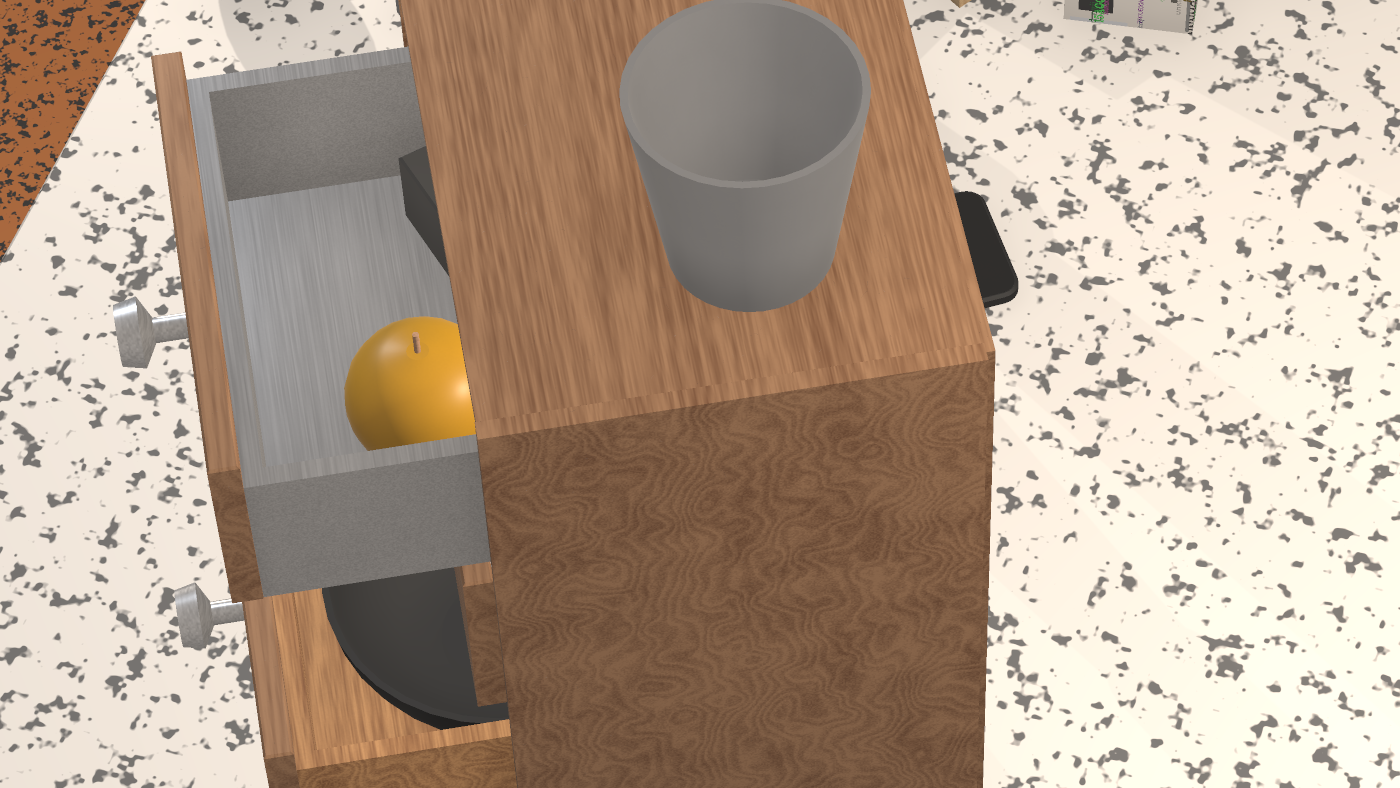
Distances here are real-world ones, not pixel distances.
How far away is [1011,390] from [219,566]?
1.298 ft

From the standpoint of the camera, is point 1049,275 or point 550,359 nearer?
point 550,359

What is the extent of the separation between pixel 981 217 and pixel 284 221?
57.6 cm

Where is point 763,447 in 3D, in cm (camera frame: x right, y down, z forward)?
(2.3, 2.0, 176.4)

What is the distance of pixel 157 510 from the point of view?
231.9 centimetres

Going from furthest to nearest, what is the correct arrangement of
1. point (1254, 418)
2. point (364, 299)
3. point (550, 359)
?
point (1254, 418)
point (364, 299)
point (550, 359)

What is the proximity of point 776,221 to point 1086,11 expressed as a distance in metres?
0.806

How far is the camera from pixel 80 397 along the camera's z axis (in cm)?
236.2

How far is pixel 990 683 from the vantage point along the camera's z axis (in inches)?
88.35

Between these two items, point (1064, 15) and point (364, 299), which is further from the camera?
point (1064, 15)

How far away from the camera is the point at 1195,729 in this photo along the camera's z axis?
2225 millimetres

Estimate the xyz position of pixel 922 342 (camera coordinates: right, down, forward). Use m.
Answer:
(0.081, -0.019, 1.751)

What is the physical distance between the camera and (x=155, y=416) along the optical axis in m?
2.354

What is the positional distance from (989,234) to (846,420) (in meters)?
0.649

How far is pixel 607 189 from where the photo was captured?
1.799 m

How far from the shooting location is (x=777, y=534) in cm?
180.9

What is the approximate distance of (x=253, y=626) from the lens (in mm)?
1930
